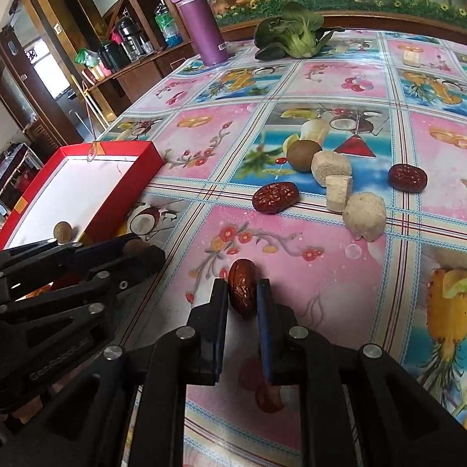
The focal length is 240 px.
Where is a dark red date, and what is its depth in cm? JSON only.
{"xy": [241, 288], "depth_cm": 11.6}
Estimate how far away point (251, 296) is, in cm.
11.5
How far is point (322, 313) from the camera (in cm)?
11.2
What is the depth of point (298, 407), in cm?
8.6
